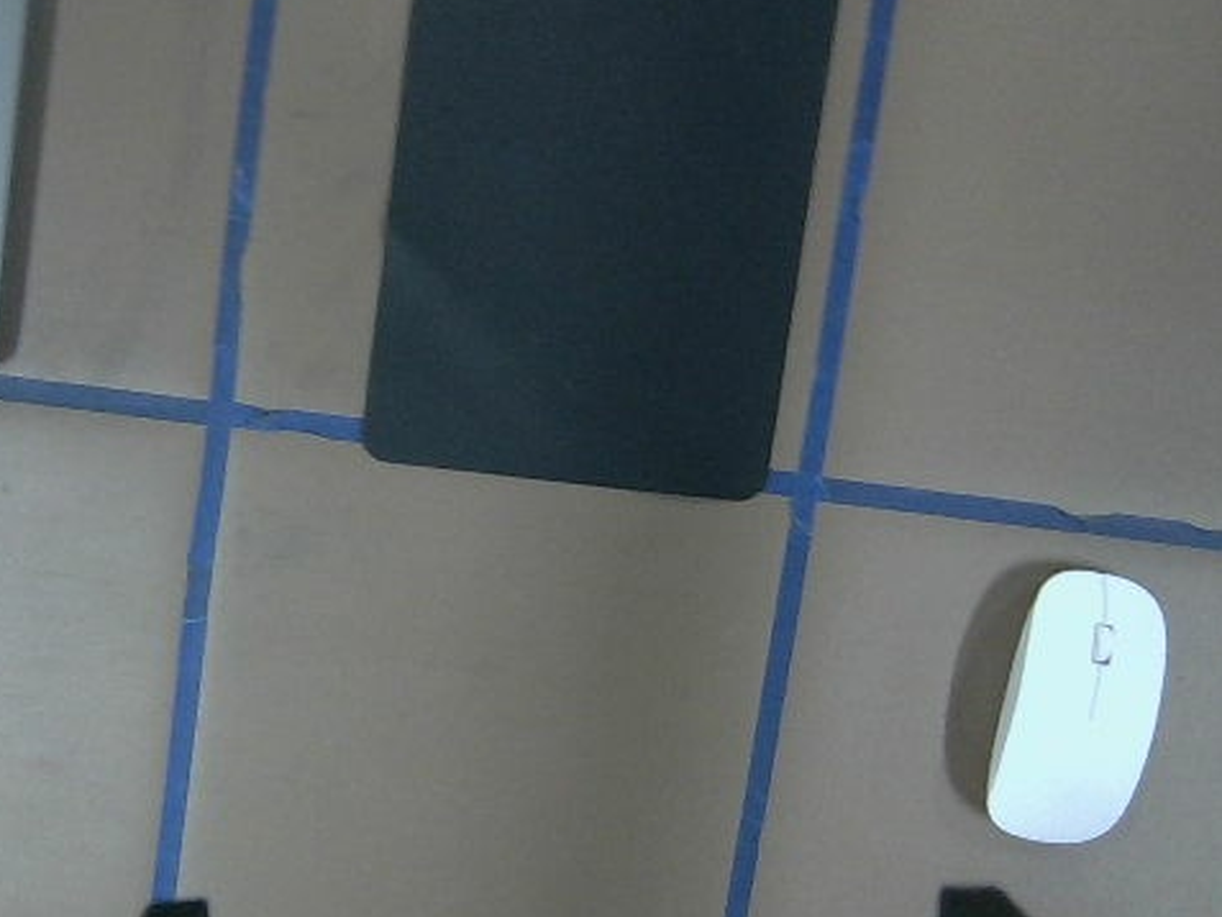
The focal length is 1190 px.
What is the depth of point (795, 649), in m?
0.489
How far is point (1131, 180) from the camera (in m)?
0.470
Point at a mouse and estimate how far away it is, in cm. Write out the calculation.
Pixel: (1092, 657)
Endpoints: (1049, 842), (1112, 575)
Span in the image = sqrt((1112 - 1049)**2 + (842 - 575)**2) = 274 px
Real span ~ 11.2 cm
Distance from the camera = focal length * real span / span in the image = 1190 * 11.2 / 274 = 48.6 cm
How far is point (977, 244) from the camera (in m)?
0.472
